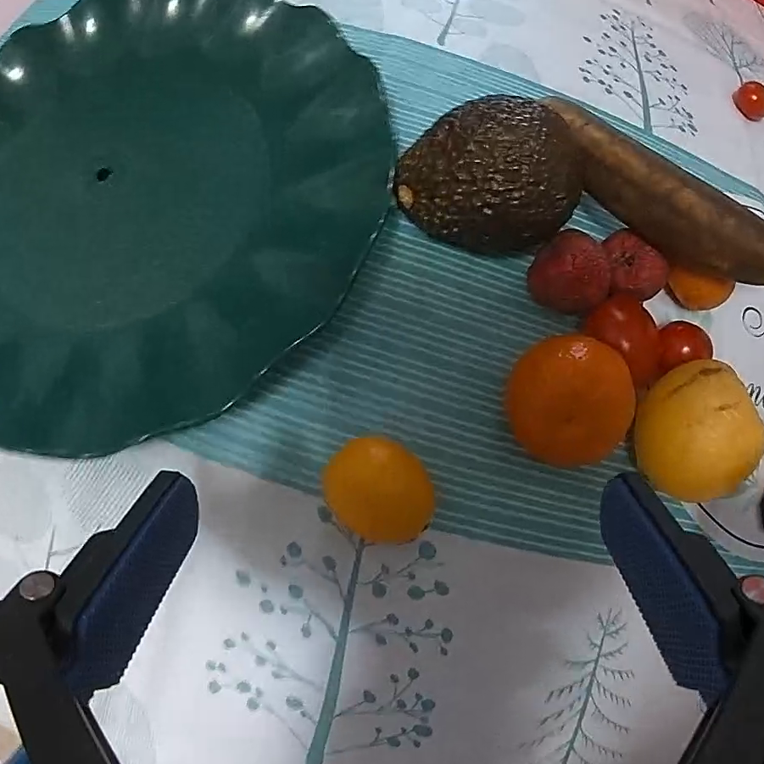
Two claims: the cherry tomato seen at <620, 320> is to the left of the avocado, or the cherry tomato seen at <620, 320> is to the right of the avocado, from the camera's view. Which direction appears in the false claim: left or right?
Answer:
left
Starting at the cherry tomato seen at <620, 320> and applying the offset to the small orange fruit seen at <376, 485> twice, on which side of the small orange fruit seen at <376, 485> do you land, right or left?
Answer:
left
If you spun the picture half a turn, which of the small orange fruit seen at <376, 485> or the avocado would sit higher in the frame?
Answer:
the small orange fruit
